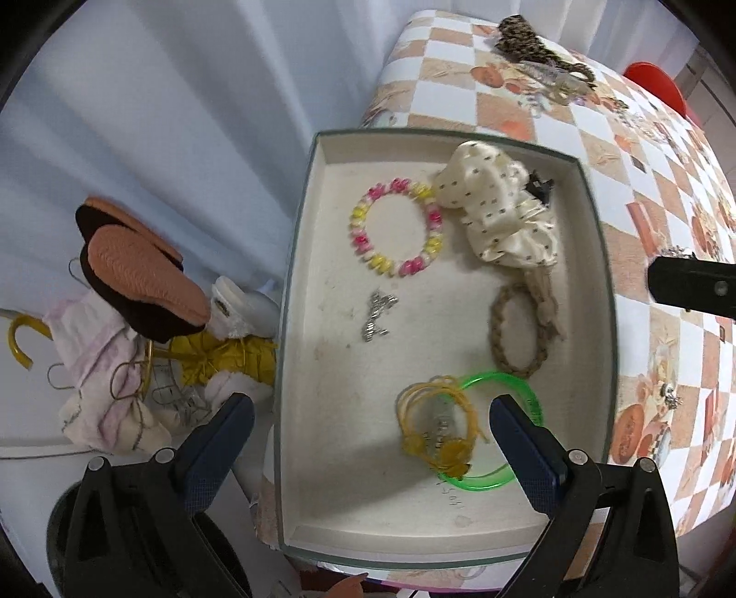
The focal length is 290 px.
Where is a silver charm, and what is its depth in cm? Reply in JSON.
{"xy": [378, 311], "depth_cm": 18.1}
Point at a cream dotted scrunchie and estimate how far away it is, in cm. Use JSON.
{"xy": [502, 212], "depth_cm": 14.0}
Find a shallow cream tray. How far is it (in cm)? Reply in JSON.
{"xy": [322, 483], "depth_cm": 16.6}
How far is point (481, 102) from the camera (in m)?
0.21
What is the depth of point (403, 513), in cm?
15.7
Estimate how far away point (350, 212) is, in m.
0.20
